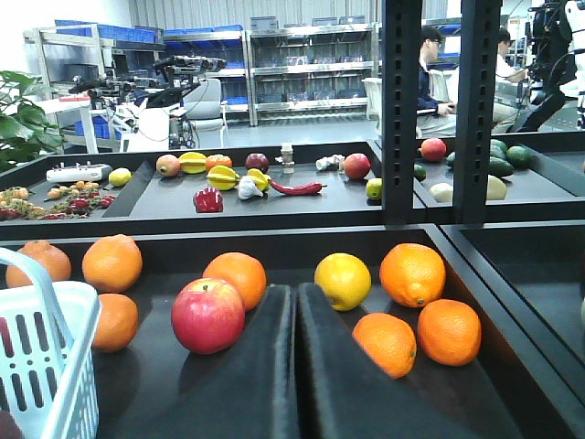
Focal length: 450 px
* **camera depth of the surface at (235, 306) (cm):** 59
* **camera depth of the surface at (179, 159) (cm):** 153
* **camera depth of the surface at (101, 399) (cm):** 54
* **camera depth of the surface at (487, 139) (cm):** 77
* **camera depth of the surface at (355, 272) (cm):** 66
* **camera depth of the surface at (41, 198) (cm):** 136
